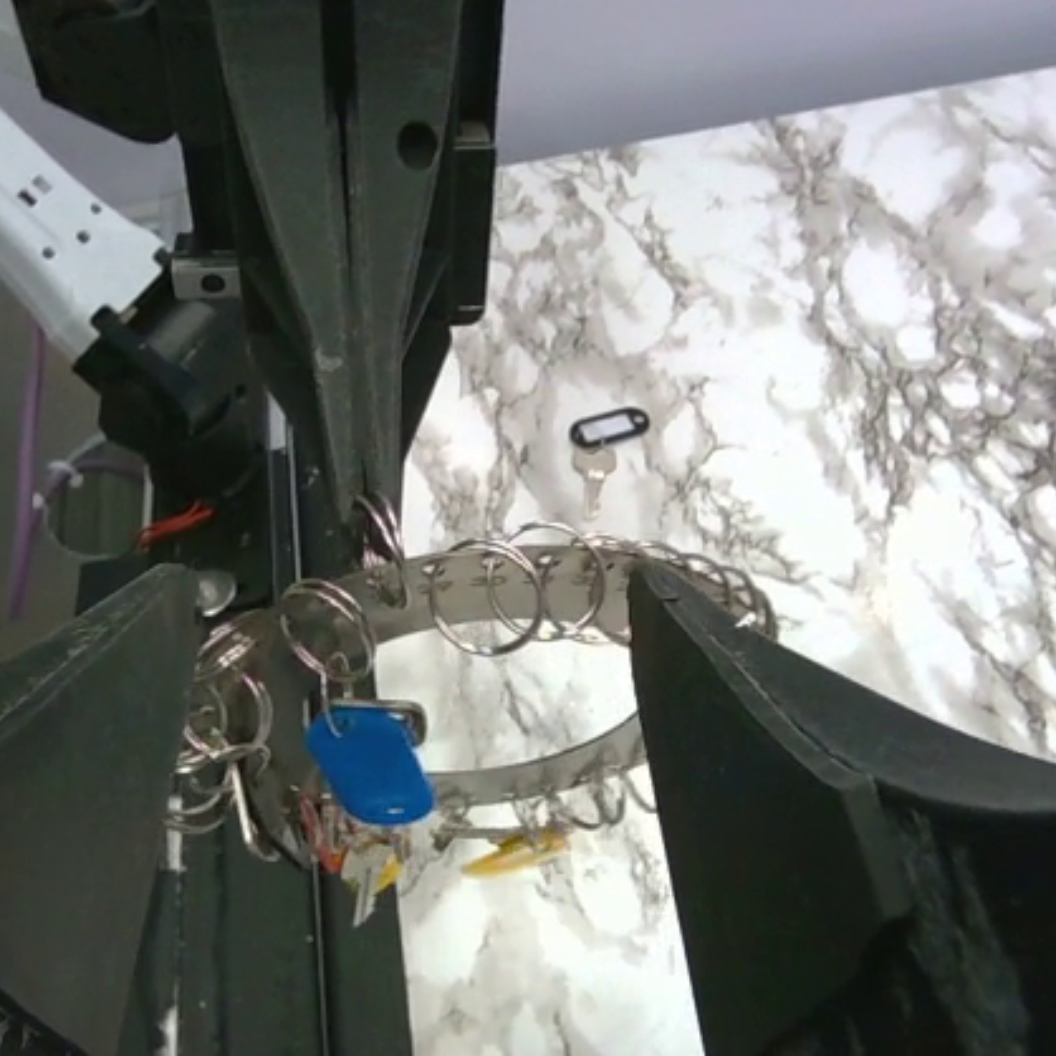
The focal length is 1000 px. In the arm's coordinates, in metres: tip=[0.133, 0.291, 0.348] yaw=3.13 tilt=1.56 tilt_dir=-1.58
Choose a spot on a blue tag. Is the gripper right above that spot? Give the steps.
Blue tag: at (367, 759)
Going straight down, the gripper lands at: (513, 1017)
Error right in the image ≈ -0.019 m
Error up in the image ≈ 0.007 m
Image right, in the arm's axes = (cos(yaw), sin(yaw)) = (cos(3.13), sin(3.13)) = (-1.000, 0.012)
Image up, in the arm's axes = (-sin(yaw), cos(yaw)) = (-0.012, -1.000)
Move = error right * image right + error up * image up = -0.019 * (-1.000, 0.012) + 0.007 * (-0.012, -1.000) = (0.019, -0.007) m
New position = tip + move = (0.133, 0.291) + (0.019, -0.007) = (0.152, 0.284) m
Distance to move = sqrt(0.019^2 + (-0.007)^2) = 0.02025 m
Lined up (within 0.02 m)? 0.02025 >= 0.02, so no
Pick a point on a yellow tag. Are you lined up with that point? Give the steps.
Yellow tag: at (524, 852)
Going straight down, the gripper lands at: (513, 1017)
Error right in the image ≈ 0.008 m
Error up in the image ≈ 0.064 m
Image right, in the arm's axes = (cos(yaw), sin(yaw)) = (cos(3.13), sin(3.13)) = (-1.000, 0.012)
Image up, in the arm's axes = (-sin(yaw), cos(yaw)) = (-0.012, -1.000)
Move = error right * image right + error up * image up = 0.008 * (-1.000, 0.012) + 0.064 * (-0.012, -1.000) = (-0.009, -0.064) m
New position = tip + move = (0.133, 0.291) + (-0.009, -0.064) = (0.124, 0.227) m
Distance to move = sqrt((-0.009)^2 + (-0.064)^2) = 0.065 m
Lined up (within 0.02 m)? 0.065 >= 0.02, so no
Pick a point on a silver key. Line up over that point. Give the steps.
Silver key: at (589, 463)
Going straight down, the gripper lands at: (513, 1017)
Error right in the image ≈ 0.058 m
Error up in the image ≈ 0.285 m
Image right, in the arm's axes = (cos(yaw), sin(yaw)) = (cos(3.13), sin(3.13)) = (-1.000, 0.012)
Image up, in the arm's axes = (-sin(yaw), cos(yaw)) = (-0.012, -1.000)
Move = error right * image right + error up * image up = 0.058 * (-1.000, 0.012) + 0.285 * (-0.012, -1.000) = (-0.061, -0.284) m
New position = tip + move = (0.133, 0.291) + (-0.061, -0.284) = (0.072, 0.007) m
Distance to move = sqrt((-0.061)^2 + (-0.284)^2) = 0.290 m
Already lined up (within 0.02 m)? 0.290 >= 0.02, so no
